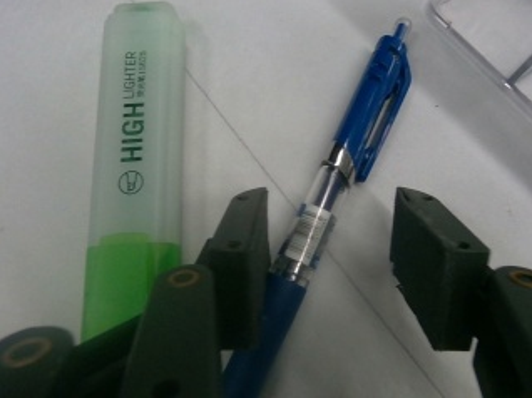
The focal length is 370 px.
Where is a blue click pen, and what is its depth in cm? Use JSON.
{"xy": [363, 114], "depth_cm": 11.3}
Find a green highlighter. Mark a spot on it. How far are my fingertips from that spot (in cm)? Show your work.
Where the fingertips would meet: pixel (327, 217), depth ≈ 11.2 cm
Green highlighter: pixel (133, 164), depth ≈ 10.3 cm
Ahead = object depth − fingertip depth = 10.3 − 11.2 = -0.9 cm
Right of the fingertips ≈ -5.6 cm
Down from the fingertips ≈ -1.6 cm
Straight-line distance = √(ahead² + right² + down²) = √((-0.9)² + (-5.6)² + (-1.6)²) = 5.9 cm
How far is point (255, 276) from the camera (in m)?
0.072
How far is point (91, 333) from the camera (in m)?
0.091
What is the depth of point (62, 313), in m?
0.105
